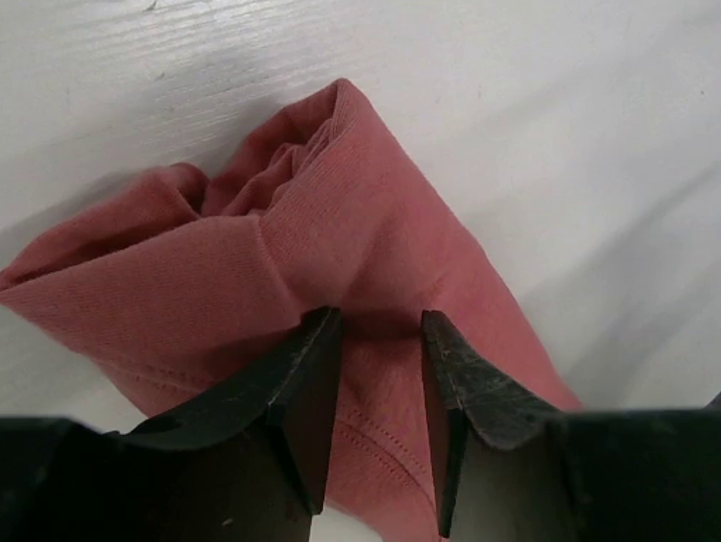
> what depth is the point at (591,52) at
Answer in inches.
9.2 in.
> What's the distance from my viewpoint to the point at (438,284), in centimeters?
14.8 cm.
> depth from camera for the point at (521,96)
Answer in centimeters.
21.8 cm.
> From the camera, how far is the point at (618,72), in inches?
9.7 in.
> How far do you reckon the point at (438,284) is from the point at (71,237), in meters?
0.088 m.
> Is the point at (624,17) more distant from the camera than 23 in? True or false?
False.
